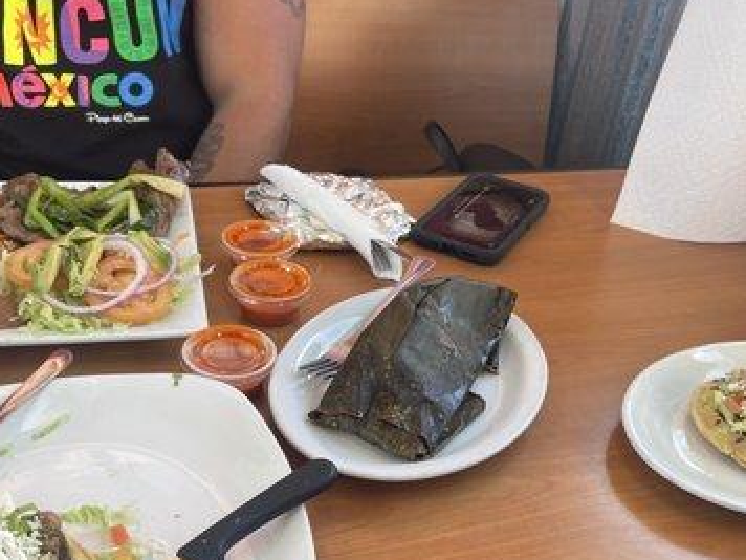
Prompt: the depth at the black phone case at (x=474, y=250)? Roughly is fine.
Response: I'd estimate 89 cm.

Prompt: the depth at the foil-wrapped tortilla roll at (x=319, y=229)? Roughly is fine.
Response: I'd estimate 90 cm.

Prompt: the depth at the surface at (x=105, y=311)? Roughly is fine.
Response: I'd estimate 78 cm.

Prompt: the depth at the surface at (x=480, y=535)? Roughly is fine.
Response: I'd estimate 66 cm.

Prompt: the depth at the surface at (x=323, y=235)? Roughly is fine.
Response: I'd estimate 89 cm.

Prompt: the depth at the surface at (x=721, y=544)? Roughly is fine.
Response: I'd estimate 66 cm.

